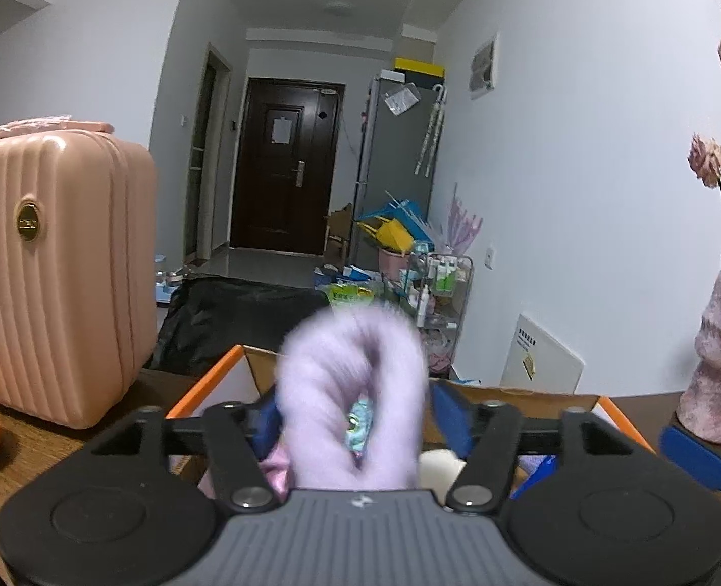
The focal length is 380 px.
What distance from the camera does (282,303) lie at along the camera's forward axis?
1022 millimetres

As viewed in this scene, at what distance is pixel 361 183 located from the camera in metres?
2.705

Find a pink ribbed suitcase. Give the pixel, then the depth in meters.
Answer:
(53, 280), 0.186 meters

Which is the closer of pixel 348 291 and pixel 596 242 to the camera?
pixel 596 242

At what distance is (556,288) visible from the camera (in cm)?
110.7

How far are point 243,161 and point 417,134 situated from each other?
8.042ft

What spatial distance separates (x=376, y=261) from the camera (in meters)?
2.783

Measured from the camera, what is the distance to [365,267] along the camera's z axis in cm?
286.7

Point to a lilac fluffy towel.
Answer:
[351,391]

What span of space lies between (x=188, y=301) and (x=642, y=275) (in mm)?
1226

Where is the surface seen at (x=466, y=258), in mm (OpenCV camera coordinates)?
(524, -171, 1820)

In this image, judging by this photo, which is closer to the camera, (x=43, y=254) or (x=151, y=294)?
(x=43, y=254)

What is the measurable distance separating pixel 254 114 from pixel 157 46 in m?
2.267

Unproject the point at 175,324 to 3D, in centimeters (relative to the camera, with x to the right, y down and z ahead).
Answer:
(-52.6, 8.9, 98.5)

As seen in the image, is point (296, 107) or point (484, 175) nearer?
point (484, 175)

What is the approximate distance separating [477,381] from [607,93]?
1.268m

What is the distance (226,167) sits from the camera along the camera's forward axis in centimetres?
394.2

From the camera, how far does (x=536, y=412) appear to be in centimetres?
28.9

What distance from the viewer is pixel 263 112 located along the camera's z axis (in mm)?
4045
